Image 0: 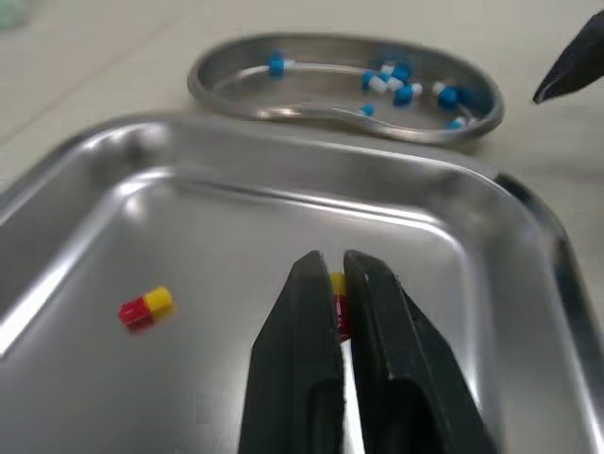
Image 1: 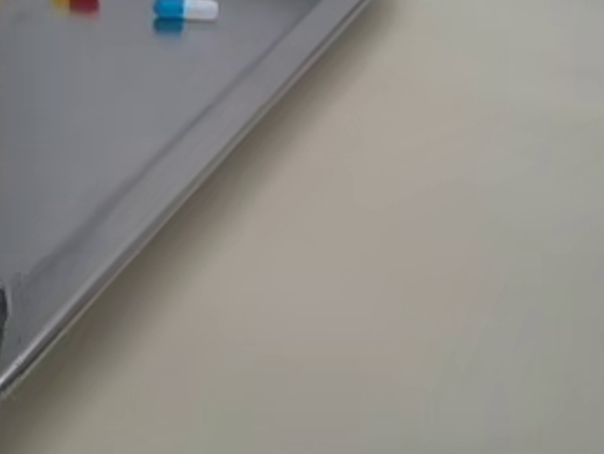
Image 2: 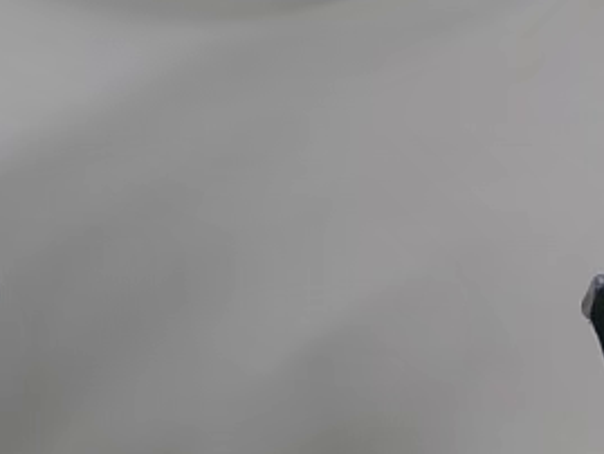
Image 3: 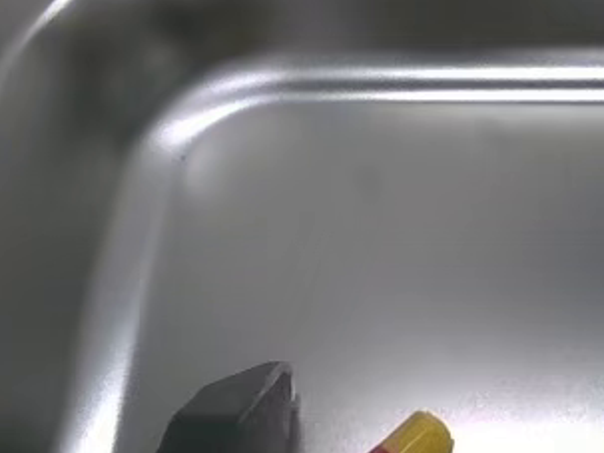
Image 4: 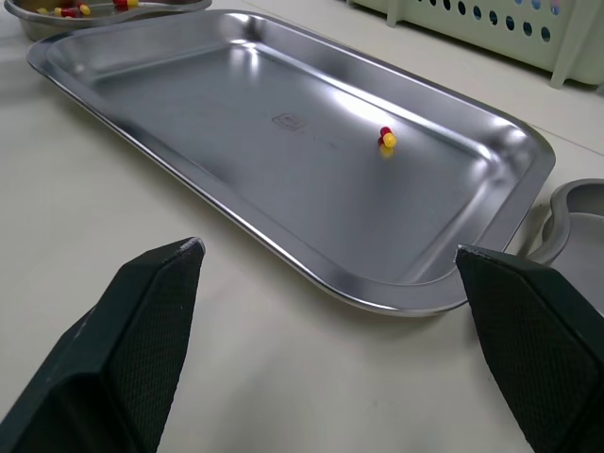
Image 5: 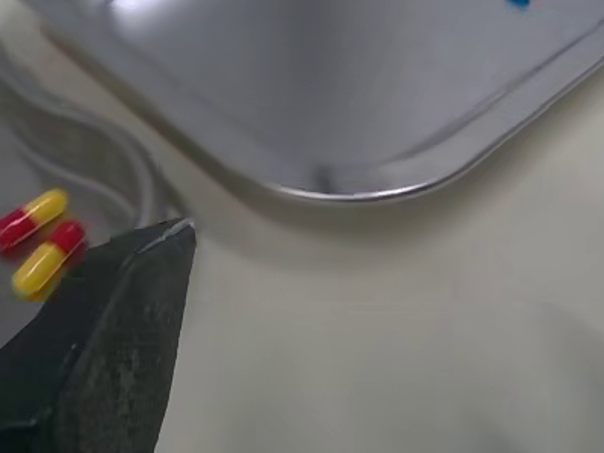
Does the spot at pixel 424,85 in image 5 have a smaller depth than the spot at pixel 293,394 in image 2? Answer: No
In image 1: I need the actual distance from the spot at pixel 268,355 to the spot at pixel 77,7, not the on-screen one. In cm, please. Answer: 17.8 centimeters
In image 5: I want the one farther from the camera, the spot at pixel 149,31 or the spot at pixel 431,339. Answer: The spot at pixel 149,31
